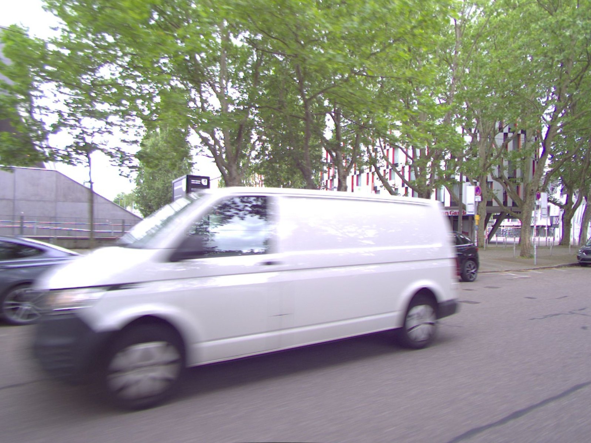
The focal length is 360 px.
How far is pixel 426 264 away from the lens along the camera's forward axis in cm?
487

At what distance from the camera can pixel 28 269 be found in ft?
19.3

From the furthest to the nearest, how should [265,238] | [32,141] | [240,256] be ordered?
[32,141] → [265,238] → [240,256]

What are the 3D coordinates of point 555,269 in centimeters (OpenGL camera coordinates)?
(1082, -193, -1558)

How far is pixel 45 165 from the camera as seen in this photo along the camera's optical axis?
1171 inches

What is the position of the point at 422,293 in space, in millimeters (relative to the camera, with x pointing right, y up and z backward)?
(1654, -900, -4797)

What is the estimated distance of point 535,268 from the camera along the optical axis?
15.7 metres

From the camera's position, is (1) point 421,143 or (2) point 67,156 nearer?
(1) point 421,143

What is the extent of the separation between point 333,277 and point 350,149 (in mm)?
19209

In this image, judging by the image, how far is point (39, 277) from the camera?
5939mm

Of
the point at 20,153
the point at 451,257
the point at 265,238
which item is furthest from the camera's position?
the point at 20,153

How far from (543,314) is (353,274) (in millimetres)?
4694

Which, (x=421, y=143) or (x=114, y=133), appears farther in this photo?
(x=114, y=133)

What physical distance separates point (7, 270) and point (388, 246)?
233 inches

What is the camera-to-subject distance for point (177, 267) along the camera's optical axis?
10.4 feet

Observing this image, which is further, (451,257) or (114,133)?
(114,133)

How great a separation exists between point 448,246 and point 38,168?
34263mm

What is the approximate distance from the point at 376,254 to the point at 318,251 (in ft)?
2.76

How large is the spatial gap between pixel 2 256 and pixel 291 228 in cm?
504

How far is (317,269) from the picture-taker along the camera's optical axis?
391 centimetres

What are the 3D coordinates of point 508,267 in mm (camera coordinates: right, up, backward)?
(9732, -2025, -17049)

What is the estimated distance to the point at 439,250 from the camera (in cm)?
504

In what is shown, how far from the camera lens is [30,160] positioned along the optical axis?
1626cm
